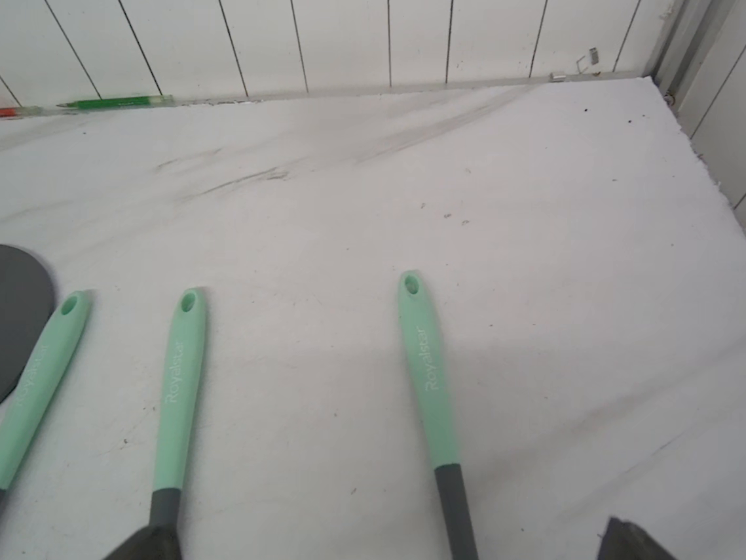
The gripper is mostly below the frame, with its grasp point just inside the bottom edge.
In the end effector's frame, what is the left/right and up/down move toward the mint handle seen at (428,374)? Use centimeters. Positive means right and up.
(+2.0, -4.7)

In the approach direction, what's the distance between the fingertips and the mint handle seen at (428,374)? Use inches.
4.9

